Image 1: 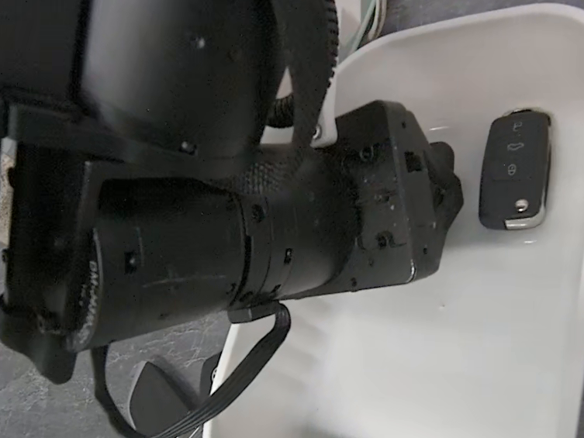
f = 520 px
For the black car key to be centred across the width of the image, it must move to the left.
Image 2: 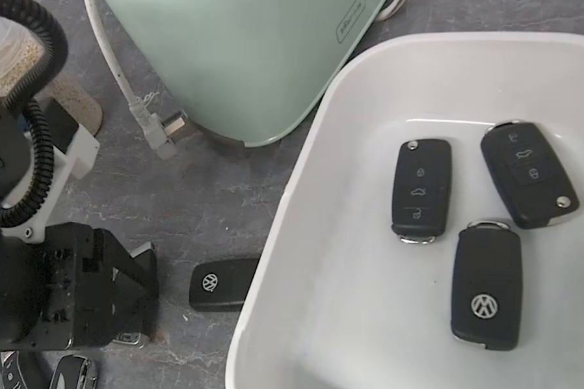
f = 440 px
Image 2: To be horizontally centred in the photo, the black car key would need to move left.
